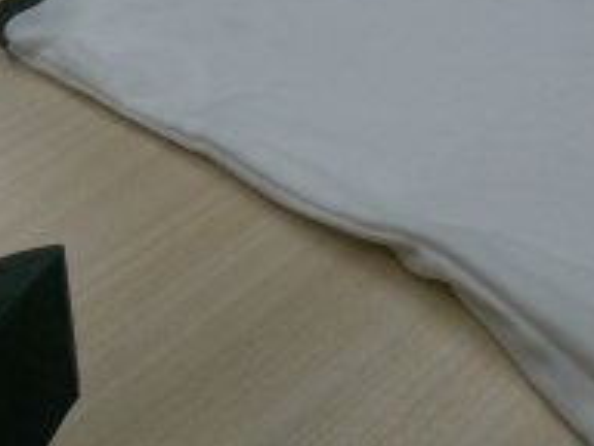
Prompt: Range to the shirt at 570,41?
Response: I'd say 20.5 centimeters.

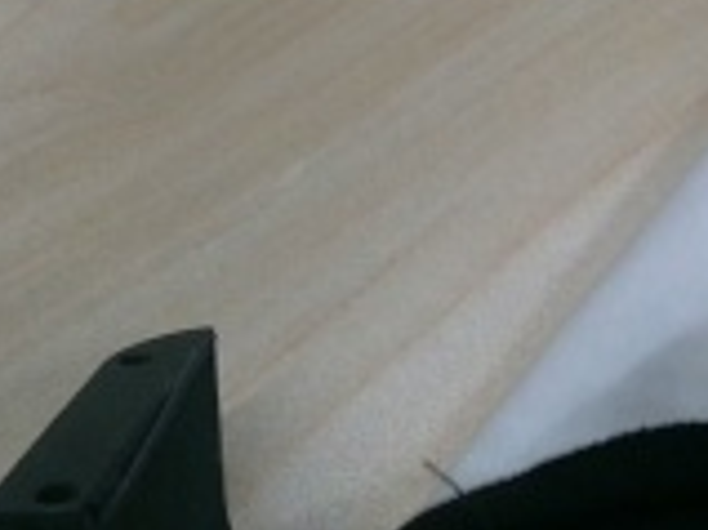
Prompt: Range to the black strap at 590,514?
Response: I'd say 8.8 centimeters.

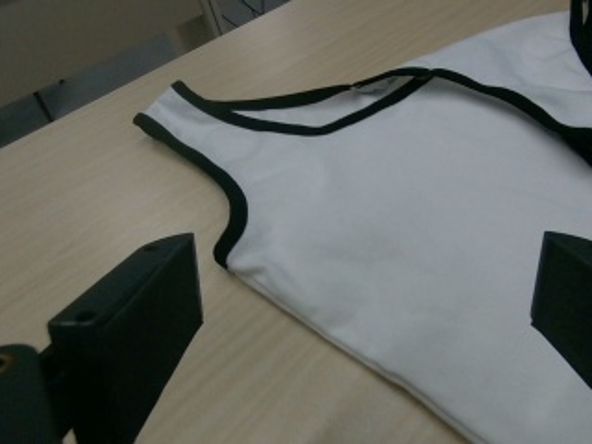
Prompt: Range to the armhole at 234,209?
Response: I'd say 22.8 centimeters.

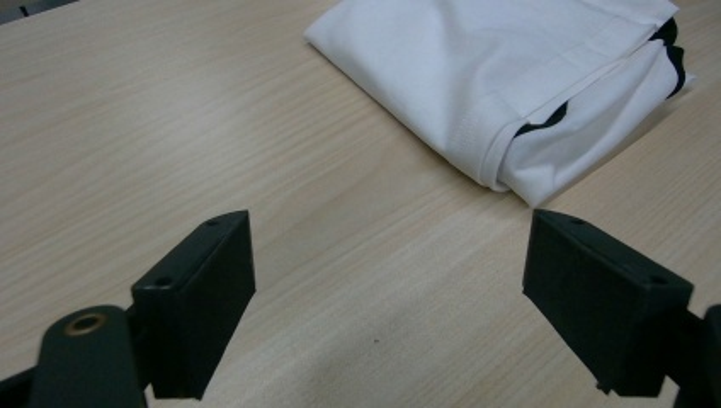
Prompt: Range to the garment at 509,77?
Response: I'd say 19.2 centimeters.

